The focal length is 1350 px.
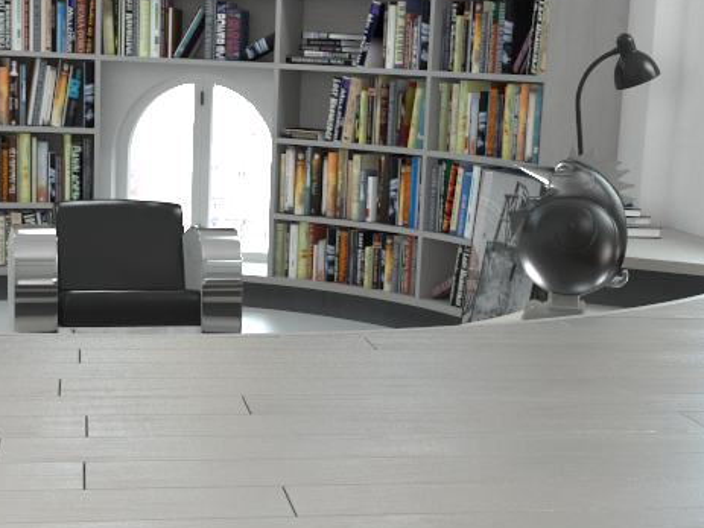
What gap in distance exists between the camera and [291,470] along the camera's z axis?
1.96m

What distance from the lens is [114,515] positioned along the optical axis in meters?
1.74

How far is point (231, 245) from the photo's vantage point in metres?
5.01

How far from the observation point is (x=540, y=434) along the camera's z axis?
223 centimetres

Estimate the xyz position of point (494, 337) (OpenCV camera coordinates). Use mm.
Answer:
(324, 166, 3044)

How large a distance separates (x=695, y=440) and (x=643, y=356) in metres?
0.68

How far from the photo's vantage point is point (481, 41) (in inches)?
247

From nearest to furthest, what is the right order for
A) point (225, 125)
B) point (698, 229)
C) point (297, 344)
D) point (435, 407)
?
1. point (435, 407)
2. point (297, 344)
3. point (698, 229)
4. point (225, 125)

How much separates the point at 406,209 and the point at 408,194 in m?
0.08

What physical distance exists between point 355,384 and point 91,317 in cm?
252

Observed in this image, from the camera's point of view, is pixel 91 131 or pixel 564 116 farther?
pixel 91 131

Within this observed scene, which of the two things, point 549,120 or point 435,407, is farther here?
point 549,120

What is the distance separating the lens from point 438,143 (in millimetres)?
6547

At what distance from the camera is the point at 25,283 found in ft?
15.6

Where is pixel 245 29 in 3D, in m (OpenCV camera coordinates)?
(-0.56, -1.23, 7.14)

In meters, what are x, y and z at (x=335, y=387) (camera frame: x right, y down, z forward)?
(-0.03, 0.23, 2.50)

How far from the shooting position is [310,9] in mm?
7189

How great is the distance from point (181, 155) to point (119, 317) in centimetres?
2657

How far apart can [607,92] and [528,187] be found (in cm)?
52

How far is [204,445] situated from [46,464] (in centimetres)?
25

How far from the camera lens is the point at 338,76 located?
6.93 meters

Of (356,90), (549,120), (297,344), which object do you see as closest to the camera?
(297,344)

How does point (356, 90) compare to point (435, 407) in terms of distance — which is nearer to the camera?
point (435, 407)
